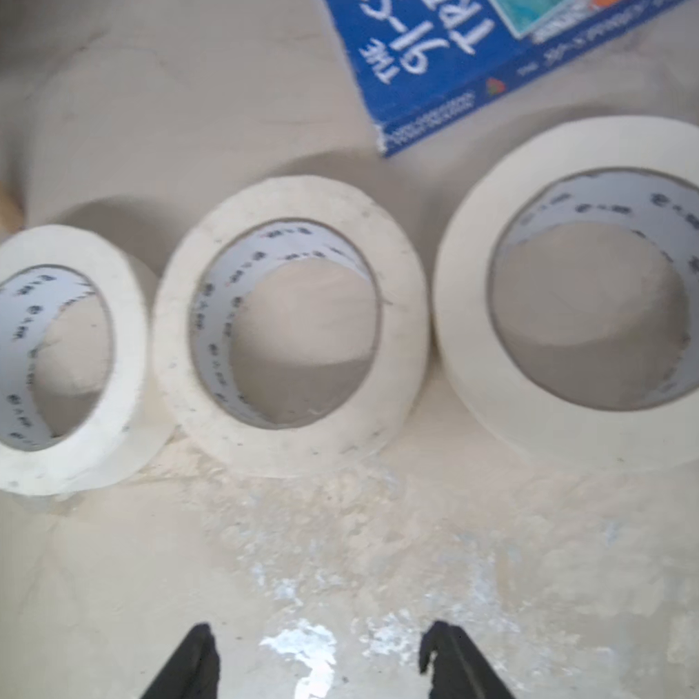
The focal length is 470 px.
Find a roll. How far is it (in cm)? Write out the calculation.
Pixel: (293, 218)
Opposite edges: (290, 177), (290, 476)
Size in the image = 476 - 177 = 299 px
Real size ≈ 11.3 cm
Depth = focal length · real size / size in the image = 470 · 11.3 / 299 = 17.8 cm
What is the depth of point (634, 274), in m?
0.190
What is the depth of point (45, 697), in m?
0.231
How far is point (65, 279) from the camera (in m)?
0.232
